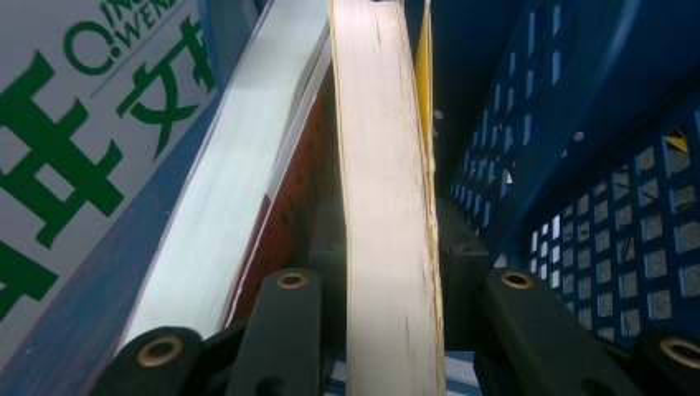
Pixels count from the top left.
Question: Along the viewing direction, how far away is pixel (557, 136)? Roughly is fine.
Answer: It's about 8 centimetres away.

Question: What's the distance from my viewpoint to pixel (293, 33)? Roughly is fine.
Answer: About 10 centimetres.

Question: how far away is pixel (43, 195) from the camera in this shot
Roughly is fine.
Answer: It's 11 centimetres away.

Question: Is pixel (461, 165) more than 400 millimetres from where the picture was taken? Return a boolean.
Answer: false

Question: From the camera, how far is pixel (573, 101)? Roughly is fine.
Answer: 8 centimetres or so.

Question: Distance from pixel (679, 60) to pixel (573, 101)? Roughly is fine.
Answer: Roughly 12 centimetres in a straight line.

